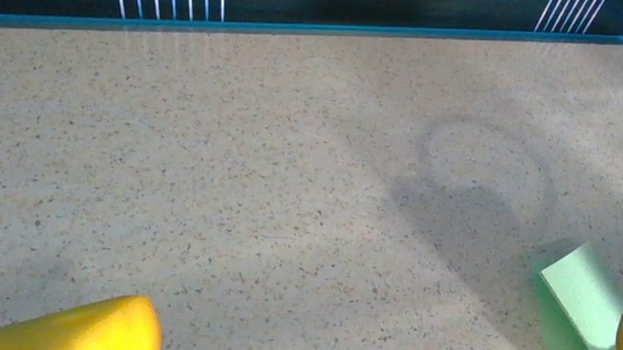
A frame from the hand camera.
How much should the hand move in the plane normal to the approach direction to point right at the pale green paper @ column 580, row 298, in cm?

15.6cm to the right, then 19.6cm down

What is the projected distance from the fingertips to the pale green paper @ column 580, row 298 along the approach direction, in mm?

210mm

